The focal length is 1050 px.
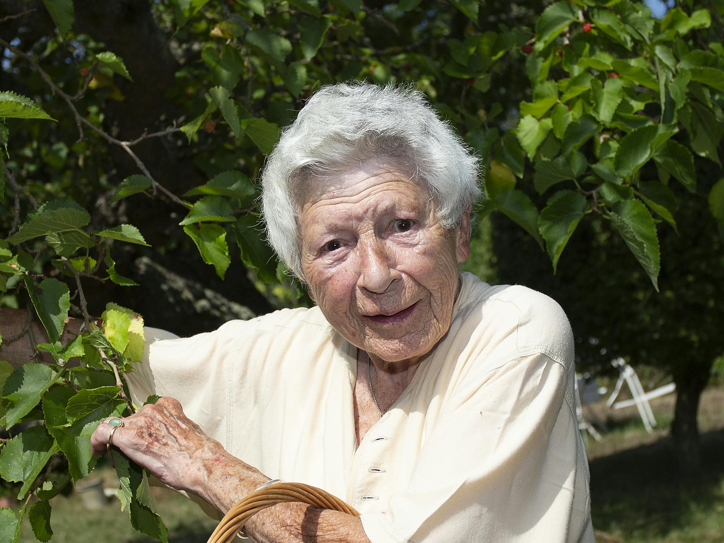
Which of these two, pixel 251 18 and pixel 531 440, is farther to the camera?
pixel 251 18

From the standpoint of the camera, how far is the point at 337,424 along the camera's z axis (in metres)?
1.83

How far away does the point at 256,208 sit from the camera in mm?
2184

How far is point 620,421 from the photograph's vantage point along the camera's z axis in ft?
39.4

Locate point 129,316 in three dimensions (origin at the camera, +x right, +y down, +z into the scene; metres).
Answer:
(-0.42, 0.08, 1.98)

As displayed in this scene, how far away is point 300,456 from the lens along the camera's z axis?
6.05ft

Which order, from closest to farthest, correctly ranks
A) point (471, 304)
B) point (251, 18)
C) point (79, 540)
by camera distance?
1. point (471, 304)
2. point (251, 18)
3. point (79, 540)

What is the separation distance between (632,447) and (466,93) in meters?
7.30

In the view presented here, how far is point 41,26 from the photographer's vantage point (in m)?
3.27

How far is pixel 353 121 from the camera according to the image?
5.58 ft

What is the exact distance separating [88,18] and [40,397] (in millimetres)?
1562

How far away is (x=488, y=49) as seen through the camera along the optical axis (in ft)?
8.79

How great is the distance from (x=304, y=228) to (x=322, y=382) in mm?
287

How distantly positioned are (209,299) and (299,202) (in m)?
1.92

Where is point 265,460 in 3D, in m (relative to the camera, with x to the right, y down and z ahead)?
(-0.17, 0.35, 1.94)

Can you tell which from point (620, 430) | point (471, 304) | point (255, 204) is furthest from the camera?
point (620, 430)

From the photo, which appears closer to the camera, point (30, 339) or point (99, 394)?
point (99, 394)

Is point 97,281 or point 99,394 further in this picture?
point 97,281

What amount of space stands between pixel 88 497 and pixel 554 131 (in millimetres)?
9366

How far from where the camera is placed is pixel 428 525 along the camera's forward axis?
147 cm

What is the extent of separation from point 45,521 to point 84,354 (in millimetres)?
280

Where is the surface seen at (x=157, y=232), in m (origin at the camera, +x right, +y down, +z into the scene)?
(-0.65, -0.12, 3.46)

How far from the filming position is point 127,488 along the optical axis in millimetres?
1727
